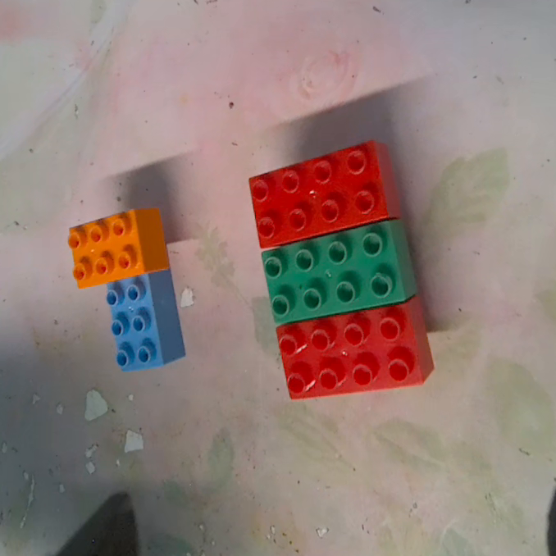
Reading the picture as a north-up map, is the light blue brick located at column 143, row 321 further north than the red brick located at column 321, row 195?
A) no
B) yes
A
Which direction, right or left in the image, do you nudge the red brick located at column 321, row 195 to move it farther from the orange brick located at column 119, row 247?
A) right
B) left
A
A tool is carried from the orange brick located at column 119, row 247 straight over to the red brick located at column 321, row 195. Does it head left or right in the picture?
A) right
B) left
A
